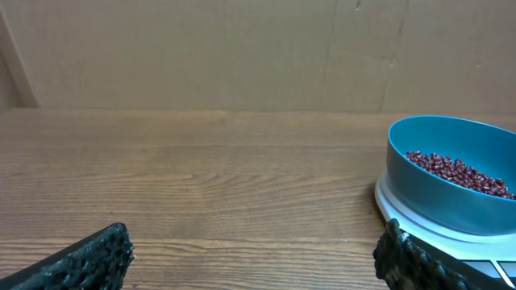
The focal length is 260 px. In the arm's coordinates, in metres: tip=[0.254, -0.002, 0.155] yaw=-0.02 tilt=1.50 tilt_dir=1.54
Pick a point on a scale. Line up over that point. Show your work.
Scale: at (486, 252)
Where the gripper would land: below the picture
Error right in the picture ≈ 0.231 m
Error up in the picture ≈ 0.104 m
Picture right, in the arm's axes = (cos(yaw), sin(yaw)) = (cos(-0.02), sin(-0.02)) = (1.000, -0.020)
Picture up, in the arm's axes = (-sin(yaw), cos(yaw)) = (0.020, 1.000)
Move = error right · picture right + error up · picture up = 0.231 · (1.000, -0.020) + 0.104 · (0.020, 1.000) = (0.233, 0.099) m
Target = tip + move = (0.254, -0.002) + (0.233, 0.099) = (0.487, 0.097) m
Distance to move = √(0.233² + 0.099²) = 0.253 m
Lined up already (within 0.02 m)? 0.253 ≥ 0.02, so no
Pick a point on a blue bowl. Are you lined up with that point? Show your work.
Blue bowl: at (476, 213)
Where the gripper would land: below the picture
Error right in the picture ≈ 0.197 m
Error up in the picture ≈ 0.104 m
Picture right, in the arm's axes = (cos(yaw), sin(yaw)) = (cos(-0.02), sin(-0.02)) = (1.000, -0.020)
Picture up, in the arm's axes = (-sin(yaw), cos(yaw)) = (0.020, 1.000)
Move = error right · picture right + error up · picture up = 0.197 · (1.000, -0.020) + 0.104 · (0.020, 1.000) = (0.199, 0.100) m
Target = tip + move = (0.254, -0.002) + (0.199, 0.100) = (0.453, 0.098) m
Distance to move = √(0.199² + 0.100²) = 0.223 m
Lined up (within 0.02 m)? 0.223 ≥ 0.02, so no
